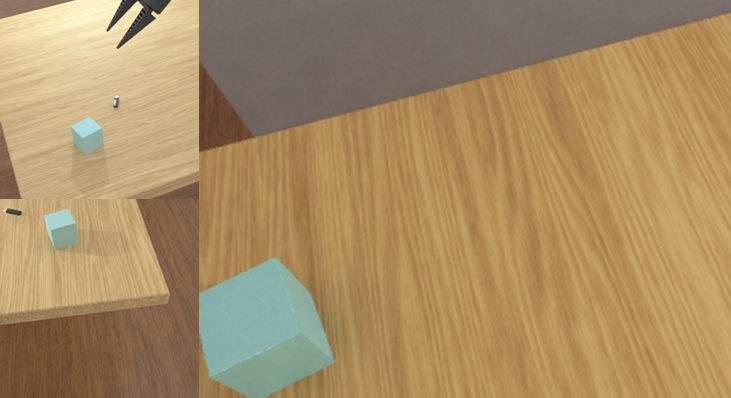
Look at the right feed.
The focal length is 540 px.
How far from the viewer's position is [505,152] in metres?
0.354

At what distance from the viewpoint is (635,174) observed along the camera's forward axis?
33.0cm

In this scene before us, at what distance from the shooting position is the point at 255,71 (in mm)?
767

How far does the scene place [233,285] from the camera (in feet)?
0.884

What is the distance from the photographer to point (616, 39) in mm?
855

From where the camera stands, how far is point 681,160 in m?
0.331

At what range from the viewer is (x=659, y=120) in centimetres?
35.0

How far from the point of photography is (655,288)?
0.287 metres

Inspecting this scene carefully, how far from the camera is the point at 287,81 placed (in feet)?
2.594
